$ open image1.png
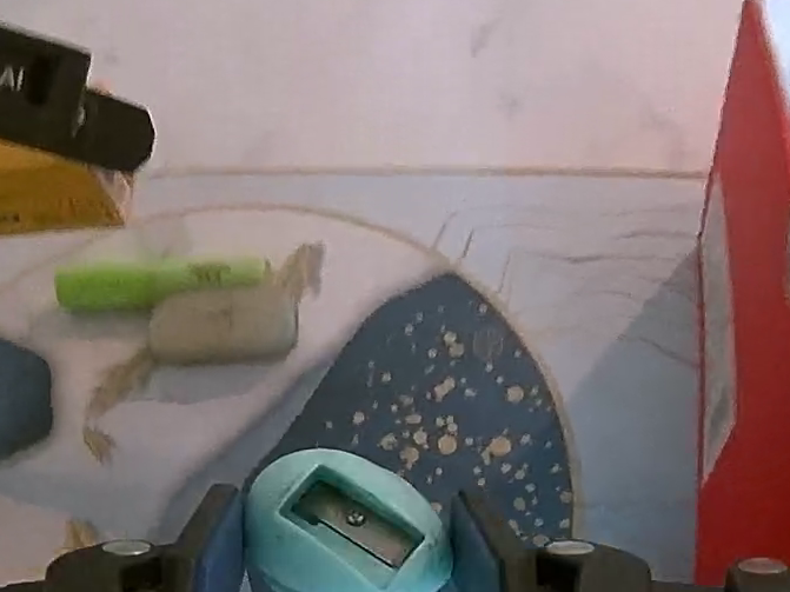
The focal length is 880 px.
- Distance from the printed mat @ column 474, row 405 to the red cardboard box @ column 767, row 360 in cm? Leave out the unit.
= 10.7
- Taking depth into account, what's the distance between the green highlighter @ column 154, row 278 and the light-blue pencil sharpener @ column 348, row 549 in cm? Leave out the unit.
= 19.7
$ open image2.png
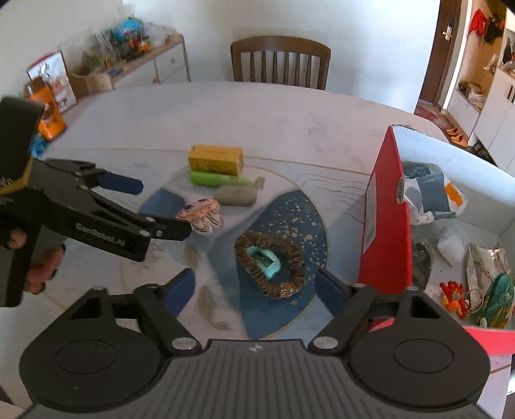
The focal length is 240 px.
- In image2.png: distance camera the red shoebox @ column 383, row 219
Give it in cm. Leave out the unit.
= 19.6
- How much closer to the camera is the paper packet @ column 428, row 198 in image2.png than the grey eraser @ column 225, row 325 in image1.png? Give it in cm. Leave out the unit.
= 7.6
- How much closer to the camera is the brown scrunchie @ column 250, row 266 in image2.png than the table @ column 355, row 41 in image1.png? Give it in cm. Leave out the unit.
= 20.6
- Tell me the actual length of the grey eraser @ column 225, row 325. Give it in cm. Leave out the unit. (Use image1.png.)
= 5.2
